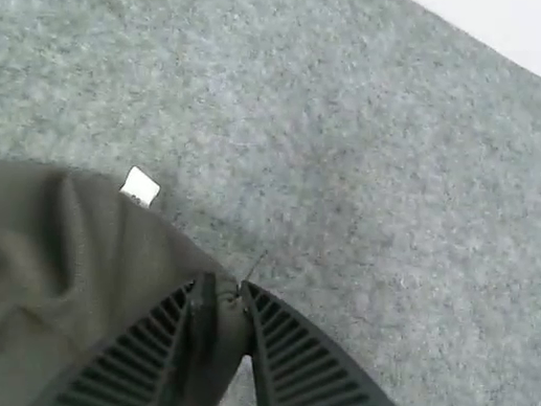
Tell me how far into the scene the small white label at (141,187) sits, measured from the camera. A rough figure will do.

~7 inches

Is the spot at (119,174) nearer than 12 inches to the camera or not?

yes

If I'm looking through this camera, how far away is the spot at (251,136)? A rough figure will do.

~8 inches

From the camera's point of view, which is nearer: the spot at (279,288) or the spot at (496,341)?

the spot at (279,288)

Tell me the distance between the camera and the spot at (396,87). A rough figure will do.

~10 inches

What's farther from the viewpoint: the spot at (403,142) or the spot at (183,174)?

the spot at (403,142)

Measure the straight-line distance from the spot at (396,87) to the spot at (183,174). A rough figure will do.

~5 inches

